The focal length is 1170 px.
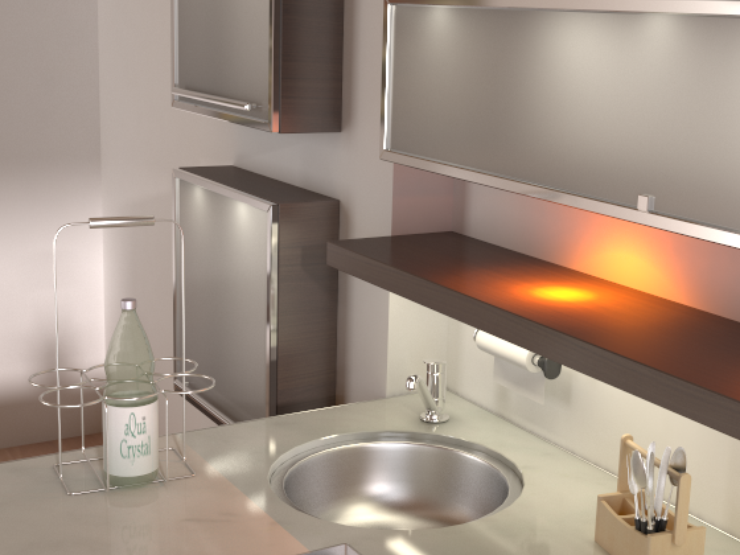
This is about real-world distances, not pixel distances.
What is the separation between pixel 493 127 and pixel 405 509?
843mm

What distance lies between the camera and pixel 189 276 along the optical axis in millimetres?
3017

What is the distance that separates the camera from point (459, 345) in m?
2.52

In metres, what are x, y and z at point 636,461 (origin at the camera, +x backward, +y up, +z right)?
(-1.69, -0.27, 0.39)

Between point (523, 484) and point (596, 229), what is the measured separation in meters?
0.47

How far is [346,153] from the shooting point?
2573mm

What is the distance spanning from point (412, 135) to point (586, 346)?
1.79 ft

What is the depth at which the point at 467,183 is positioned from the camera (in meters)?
2.44

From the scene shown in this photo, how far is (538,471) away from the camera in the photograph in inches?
83.7

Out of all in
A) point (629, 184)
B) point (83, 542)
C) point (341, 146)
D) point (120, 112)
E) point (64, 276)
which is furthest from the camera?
point (64, 276)

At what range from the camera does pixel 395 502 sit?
2298 millimetres

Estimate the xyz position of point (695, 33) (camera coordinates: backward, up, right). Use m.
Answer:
(-1.43, 0.30, 0.40)

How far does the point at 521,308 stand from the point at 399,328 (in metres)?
0.66

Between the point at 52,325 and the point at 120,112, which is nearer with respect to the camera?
the point at 120,112

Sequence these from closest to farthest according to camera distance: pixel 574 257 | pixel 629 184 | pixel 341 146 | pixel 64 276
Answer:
pixel 629 184 → pixel 574 257 → pixel 341 146 → pixel 64 276

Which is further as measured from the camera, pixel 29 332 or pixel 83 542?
pixel 29 332

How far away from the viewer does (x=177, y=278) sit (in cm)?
309

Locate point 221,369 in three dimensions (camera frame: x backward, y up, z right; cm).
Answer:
(-289, -22, -36)

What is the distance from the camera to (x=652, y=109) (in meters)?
1.51

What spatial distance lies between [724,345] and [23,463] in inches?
48.7

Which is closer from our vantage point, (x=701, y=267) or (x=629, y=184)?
(x=629, y=184)

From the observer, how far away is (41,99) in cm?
445

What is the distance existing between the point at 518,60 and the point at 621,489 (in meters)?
0.69
